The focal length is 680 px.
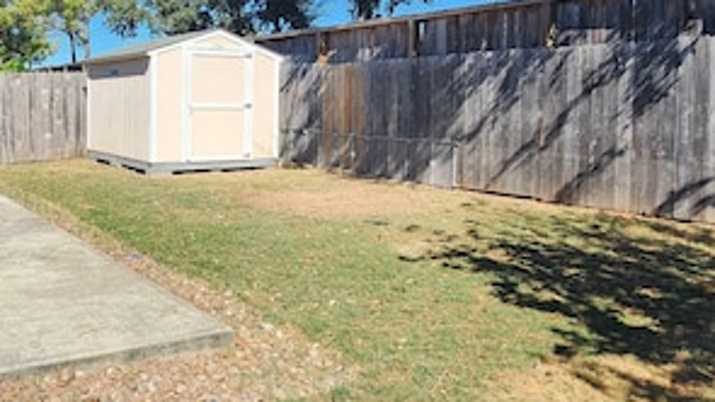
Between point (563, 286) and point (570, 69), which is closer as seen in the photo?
point (563, 286)

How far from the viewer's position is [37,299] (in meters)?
4.09

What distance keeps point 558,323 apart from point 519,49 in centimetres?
595

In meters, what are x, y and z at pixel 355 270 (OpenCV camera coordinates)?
(-0.06, 0.53, 5.67)

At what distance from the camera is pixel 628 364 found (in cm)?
406

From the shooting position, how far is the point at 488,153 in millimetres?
10128

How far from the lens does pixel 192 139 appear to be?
1202 centimetres

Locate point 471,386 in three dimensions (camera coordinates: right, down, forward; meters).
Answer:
(0.49, 0.86, 3.61)

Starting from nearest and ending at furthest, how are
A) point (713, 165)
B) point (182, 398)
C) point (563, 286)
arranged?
point (182, 398), point (563, 286), point (713, 165)

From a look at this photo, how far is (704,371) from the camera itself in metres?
4.03

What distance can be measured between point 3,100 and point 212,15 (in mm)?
11716

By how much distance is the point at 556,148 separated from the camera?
9375 mm

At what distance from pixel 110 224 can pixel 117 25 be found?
2407 centimetres

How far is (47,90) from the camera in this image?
1335 centimetres

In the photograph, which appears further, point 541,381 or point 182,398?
point 541,381

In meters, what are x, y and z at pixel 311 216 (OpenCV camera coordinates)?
(-0.57, 0.17, 8.08)

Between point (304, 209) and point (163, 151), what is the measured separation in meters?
4.20

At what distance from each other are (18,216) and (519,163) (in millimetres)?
6420

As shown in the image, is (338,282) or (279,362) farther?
(338,282)

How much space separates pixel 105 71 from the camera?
13.0 meters

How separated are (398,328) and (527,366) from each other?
757mm

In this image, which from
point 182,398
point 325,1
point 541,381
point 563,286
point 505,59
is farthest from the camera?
point 325,1

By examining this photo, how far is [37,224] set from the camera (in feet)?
21.3
